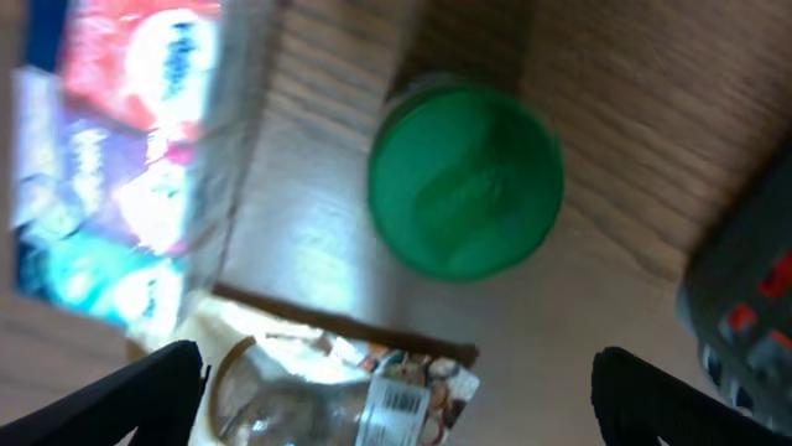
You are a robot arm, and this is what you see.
Operator: If I want the fingers aimed exactly at the colourful tissue pack at (118, 161), how do I shift them without going forward (meters)? Round it.
Robot: I'd say 0.11 m left and 0.03 m up.
Operator: How much do the fingers need to go left or right to get in line with the beige snack packet at (334, 390) (meters)? Round it.
Robot: Roughly 0.04 m left.
Operator: Forward distance along the gripper's axis, fingertips to the beige snack packet at (334, 390) (meters)? Round it.
Robot: Close to 0.12 m.
Operator: To get the beige snack packet at (334, 390) straight ahead of the gripper, up or down in its camera view?
Robot: Down, toward the beige snack packet at (334, 390).
Operator: how much further does the gripper need to advance to be level with the colourful tissue pack at (118, 161)
In meters, please. Round it.
Robot: Roughly 0.08 m ahead of the tips.
Operator: left/right distance from the fingertips to the green lid at (467, 180)
In meters, please. Round it.
Robot: 0.02 m right.
Operator: How far forward of the tool tip is the green lid at (467, 180), along the tool axis (meters)? Round it.
Robot: It's 0.05 m.
Operator: Work out whether, in its camera frame, the gripper shifts up or down to point straight at the green lid at (467, 180).
Robot: Should be up.
